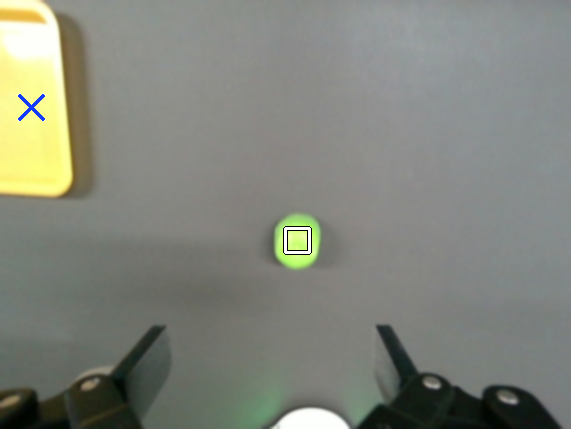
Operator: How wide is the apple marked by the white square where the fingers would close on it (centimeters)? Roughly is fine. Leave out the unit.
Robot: 7
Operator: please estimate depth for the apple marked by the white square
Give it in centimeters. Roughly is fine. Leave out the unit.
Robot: 48
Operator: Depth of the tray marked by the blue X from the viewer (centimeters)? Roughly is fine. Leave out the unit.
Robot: 51
